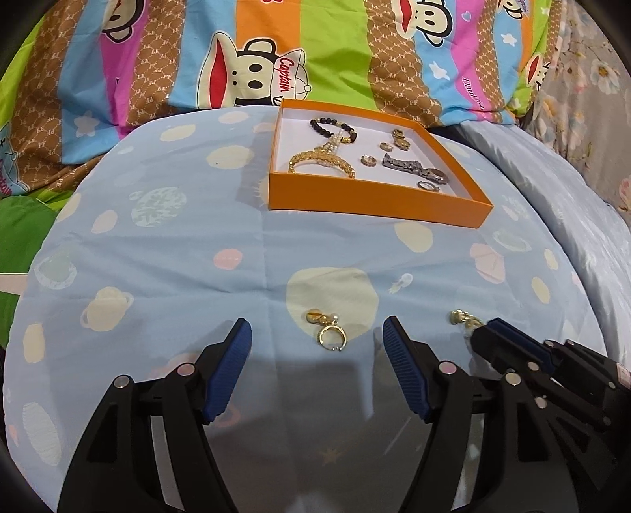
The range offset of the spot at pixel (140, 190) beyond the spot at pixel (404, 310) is 37 millimeters.
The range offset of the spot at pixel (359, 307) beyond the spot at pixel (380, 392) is 30 millimeters.
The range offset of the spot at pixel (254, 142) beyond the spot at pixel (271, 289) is 106 millimeters.
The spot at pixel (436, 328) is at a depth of 134 millimeters.
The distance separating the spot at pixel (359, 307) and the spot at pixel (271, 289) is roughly 52 millimeters.
